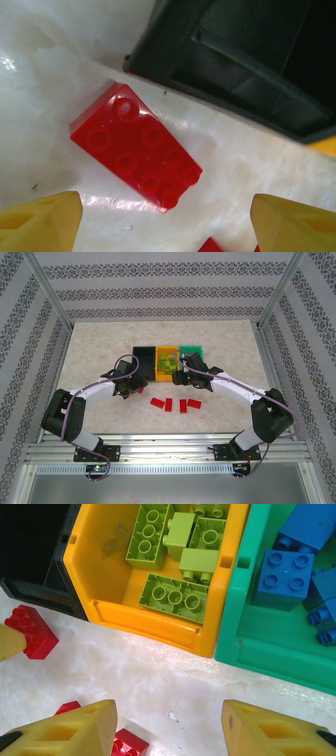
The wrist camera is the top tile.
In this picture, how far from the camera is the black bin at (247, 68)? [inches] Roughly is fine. 3 in
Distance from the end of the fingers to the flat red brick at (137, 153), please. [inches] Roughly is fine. 1 in
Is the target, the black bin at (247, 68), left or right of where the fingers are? right
